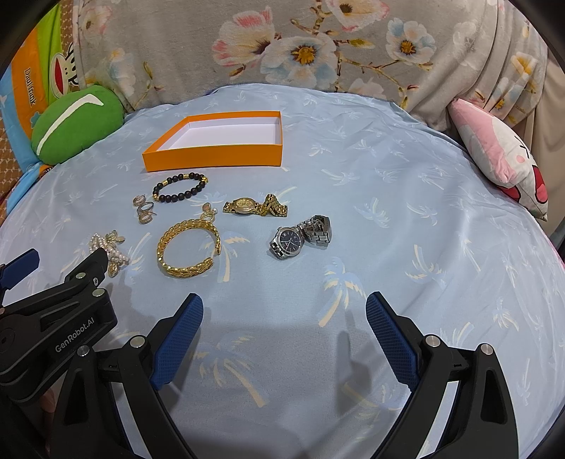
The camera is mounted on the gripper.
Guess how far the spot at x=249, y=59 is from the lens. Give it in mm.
466 mm.

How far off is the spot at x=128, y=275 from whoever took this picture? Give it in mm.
152 mm.

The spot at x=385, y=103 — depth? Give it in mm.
549 mm.

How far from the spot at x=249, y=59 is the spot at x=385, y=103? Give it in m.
0.437 m.

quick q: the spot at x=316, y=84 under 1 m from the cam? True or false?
True.

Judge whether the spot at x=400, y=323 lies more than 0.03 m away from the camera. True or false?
True.

